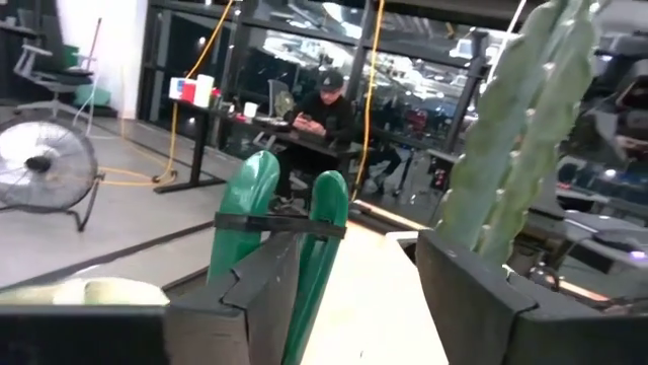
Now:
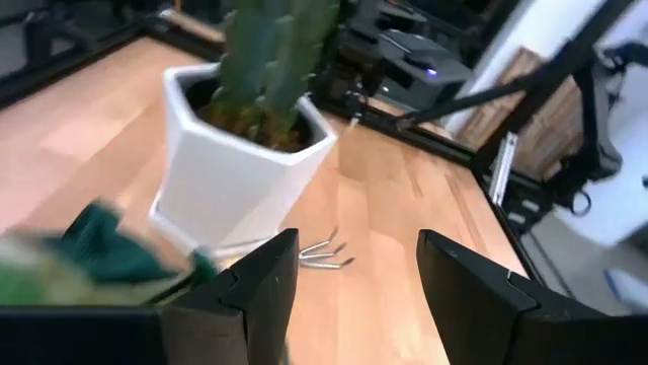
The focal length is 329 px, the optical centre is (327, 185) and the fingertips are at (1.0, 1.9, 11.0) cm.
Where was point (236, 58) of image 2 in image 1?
[450, 224]
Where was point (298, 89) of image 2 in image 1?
[504, 253]
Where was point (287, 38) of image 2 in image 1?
[500, 206]
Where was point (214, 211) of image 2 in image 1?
out of view
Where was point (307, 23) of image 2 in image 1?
[513, 197]
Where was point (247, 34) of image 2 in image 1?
[461, 206]
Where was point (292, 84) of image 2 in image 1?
[499, 247]
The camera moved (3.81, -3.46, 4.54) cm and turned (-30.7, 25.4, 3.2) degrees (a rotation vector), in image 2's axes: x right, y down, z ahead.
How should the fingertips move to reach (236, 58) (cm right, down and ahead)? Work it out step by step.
In image 1: (450, 224)
Lens distortion: small
Corrected for the turn = (450, 224) rotated by (30.7, -25.4, -3.2) degrees = (296, 36)
Shift in x = 296 - 236 = 60 px
Pixels from centre = 296 - 327 = -31 px
Depth = (focal length · move right - pixels from centre · move ahead) / shift = (329 · 3.81 - (-31) · 4.54) / 60 = (1253.49 - (-140.74)) / 60 = 1394.23 / 60 = 23.2 cm
Right of the camera = (x - centre x) · depth / focal length = (236 - 327) · 23.2 / 329 = -6.4 cm
Down from the camera = (y - centre y) · depth / focal length = (58 - 185) · 23.2 / 329 = -9.0 cm
Offset = (right, down, depth) - fingertips = (-6.4, -9.0, 23.2) - (1.0, 1.9, 11.0) = (-7.4, -10.9, 12.2) cm
Between the fingers? no
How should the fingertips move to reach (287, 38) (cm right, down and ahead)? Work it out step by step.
In image 1: (500, 206)
Lens distortion: small
Corrected for the turn = (500, 206) rotated by (30.7, -25.4, -3.2) degrees = (343, 17)
Shift in x = 343 - 287 = 56 px
Pixels from centre = 343 - 327 = 16 px
Depth = (focal length · move right - pixels from centre · move ahead) / shift = (329 · 3.81 - 16 · 4.54) / 56 = (1253.49 - 72.64) / 56 = 1180.85 / 56 = 21.1 cm
Right of the camera = (x - centre x) · depth / focal length = (287 - 327) · 21.1 / 329 = -2.6 cm
Down from the camera = (y - centre y) · depth / focal length = (38 - 185) · 21.1 / 329 = -9.4 cm
Offset = (right, down, depth) - fingertips = (-2.6, -9.4, 21.1) - (1.0, 1.9, 11.0) = (-3.6, -11.3, 10.1) cm
Between the fingers? no
